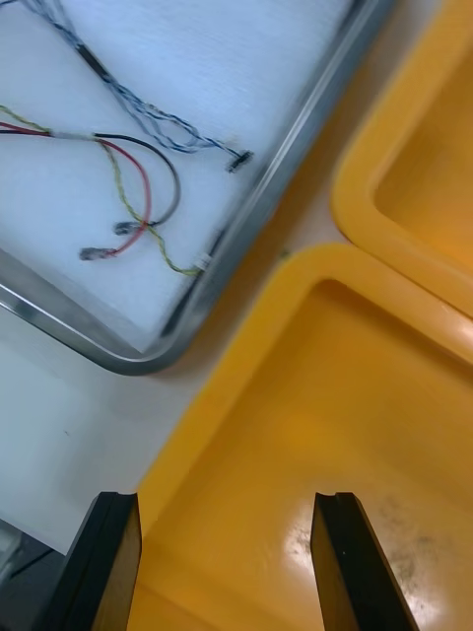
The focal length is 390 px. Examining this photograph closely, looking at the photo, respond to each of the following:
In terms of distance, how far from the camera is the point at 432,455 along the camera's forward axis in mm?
237

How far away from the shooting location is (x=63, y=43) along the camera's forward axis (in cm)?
20.5

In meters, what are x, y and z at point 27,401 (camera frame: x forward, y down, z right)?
(0.266, 0.060, -0.138)

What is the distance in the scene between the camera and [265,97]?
0.198 meters

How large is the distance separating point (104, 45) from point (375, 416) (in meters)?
0.258

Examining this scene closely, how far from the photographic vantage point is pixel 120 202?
0.723 feet

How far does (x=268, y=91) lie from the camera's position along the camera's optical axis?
197 mm

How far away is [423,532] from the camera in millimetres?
250

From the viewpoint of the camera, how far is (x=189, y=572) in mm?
279

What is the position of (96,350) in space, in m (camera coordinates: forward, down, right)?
(0.219, 0.020, -0.074)

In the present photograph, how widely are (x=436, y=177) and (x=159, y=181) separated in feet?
0.483

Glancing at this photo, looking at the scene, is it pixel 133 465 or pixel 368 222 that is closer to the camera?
pixel 368 222

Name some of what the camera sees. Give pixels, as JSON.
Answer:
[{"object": "cables", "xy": [148, 198]}]

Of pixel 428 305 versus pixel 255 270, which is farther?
pixel 255 270

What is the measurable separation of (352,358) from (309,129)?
0.418ft

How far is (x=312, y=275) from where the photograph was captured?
0.157m

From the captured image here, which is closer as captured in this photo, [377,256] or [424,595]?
[377,256]

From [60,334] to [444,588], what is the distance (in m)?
0.298
